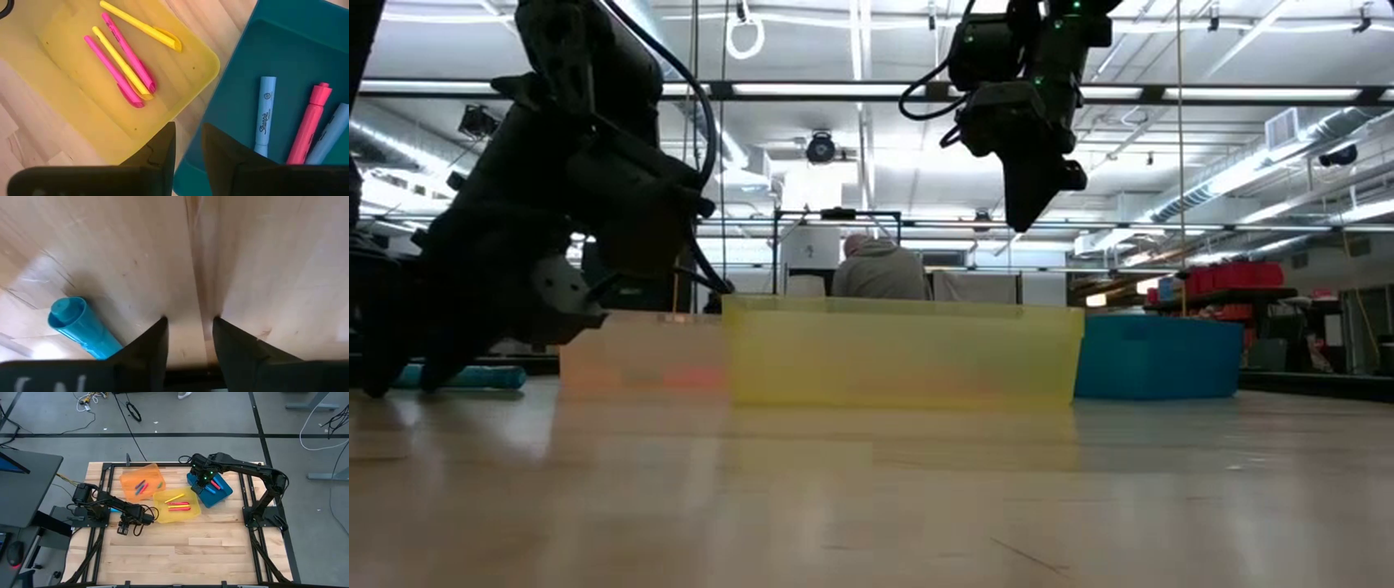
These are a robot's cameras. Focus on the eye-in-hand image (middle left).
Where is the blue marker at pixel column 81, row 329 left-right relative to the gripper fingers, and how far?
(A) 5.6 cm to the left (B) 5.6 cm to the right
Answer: (A)
